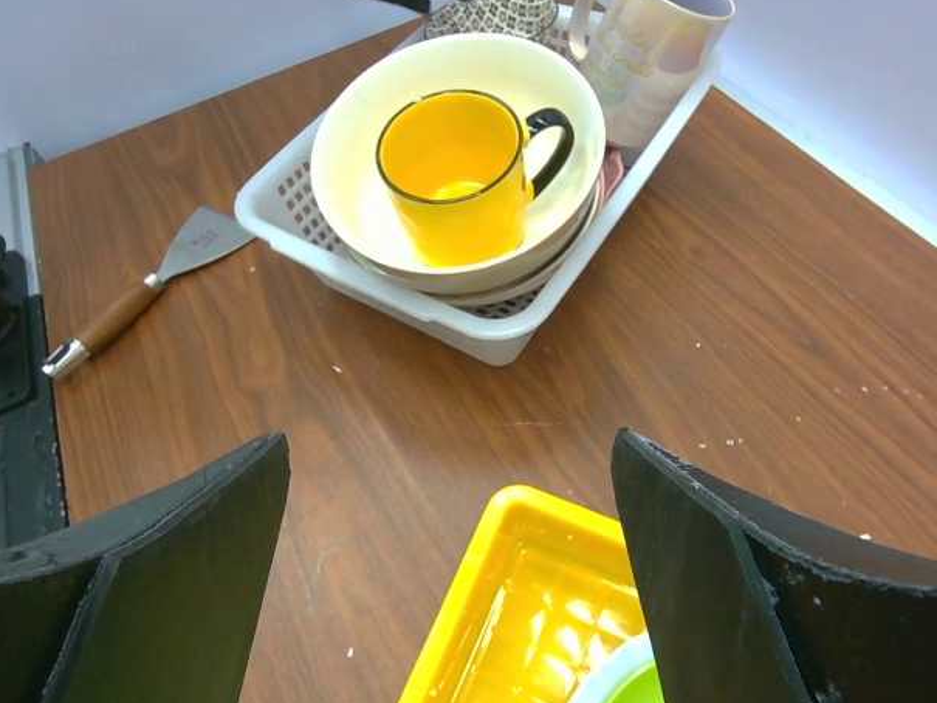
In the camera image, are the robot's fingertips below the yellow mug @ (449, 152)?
Yes.
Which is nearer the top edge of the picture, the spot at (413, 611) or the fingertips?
The fingertips.
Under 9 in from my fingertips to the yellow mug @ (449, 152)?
No.
